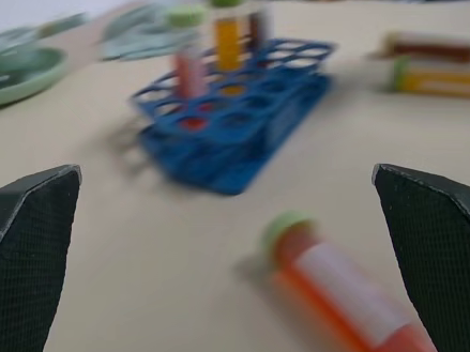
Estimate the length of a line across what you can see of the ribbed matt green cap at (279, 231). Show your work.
Real size ≈ 3.0 cm
Endpoints: (262, 249), (300, 212)
Size in pixels = √((300 - 262)² + (249 - 212)²) = 53 px
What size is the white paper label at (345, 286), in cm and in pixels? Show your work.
Real size ≈ 5.4 cm
Endpoints: (309, 249), (391, 334)
Size in pixels = √((391 - 309)² + (334 - 249)²) = 118 px
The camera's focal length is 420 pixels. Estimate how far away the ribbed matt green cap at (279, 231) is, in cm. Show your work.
Depth = focal length · real size / size in pixels = 420 · 3.0 / 53 = 23.8 cm
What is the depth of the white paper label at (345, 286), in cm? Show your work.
Depth = focal length · real size / size in pixels = 420 · 5.4 / 118 = 19.2 cm
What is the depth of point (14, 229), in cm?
6.8
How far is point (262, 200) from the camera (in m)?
0.304
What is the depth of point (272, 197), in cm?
30.5
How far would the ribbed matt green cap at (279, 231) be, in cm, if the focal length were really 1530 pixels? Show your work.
Depth = focal length · real size / size in pixels = 1530 · 3.0 / 53 = 86.6 cm
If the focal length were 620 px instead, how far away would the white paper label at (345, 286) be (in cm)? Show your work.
Depth = focal length · real size / size in pixels = 620 · 5.4 / 118 = 28.4 cm
